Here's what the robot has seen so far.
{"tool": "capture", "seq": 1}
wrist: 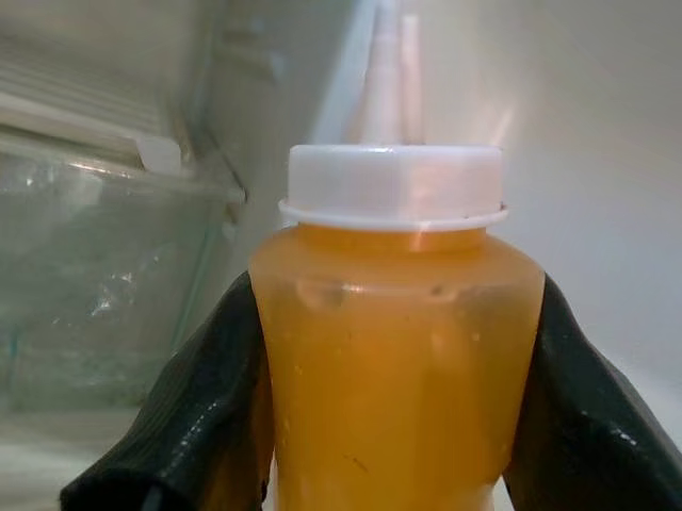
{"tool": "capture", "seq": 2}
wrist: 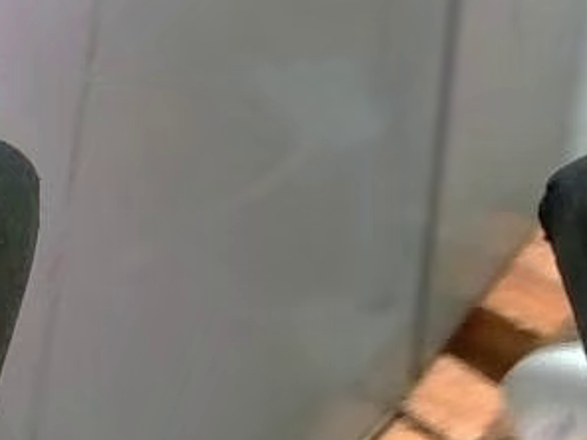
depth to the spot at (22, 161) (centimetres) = 10
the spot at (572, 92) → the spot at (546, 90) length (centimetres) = 8
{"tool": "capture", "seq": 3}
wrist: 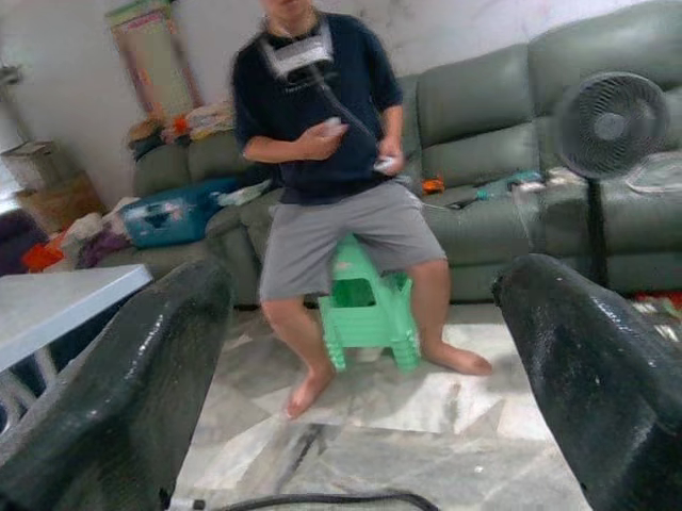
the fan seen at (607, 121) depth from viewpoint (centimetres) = 100
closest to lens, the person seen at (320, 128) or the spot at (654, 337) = spot at (654, 337)
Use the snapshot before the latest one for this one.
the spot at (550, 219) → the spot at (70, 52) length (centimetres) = 31
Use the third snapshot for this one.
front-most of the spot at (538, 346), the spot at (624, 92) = spot at (538, 346)
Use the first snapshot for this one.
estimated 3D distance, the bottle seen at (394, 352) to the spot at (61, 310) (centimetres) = 37
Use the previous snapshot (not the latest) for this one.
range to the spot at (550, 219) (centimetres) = 10
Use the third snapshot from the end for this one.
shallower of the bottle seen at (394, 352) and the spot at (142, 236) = bottle seen at (394, 352)
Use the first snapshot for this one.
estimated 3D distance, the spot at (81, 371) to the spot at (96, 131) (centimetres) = 21
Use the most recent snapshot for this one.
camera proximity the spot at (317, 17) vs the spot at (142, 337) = spot at (142, 337)
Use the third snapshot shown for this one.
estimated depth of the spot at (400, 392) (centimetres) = 128
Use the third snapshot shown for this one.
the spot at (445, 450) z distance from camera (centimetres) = 104
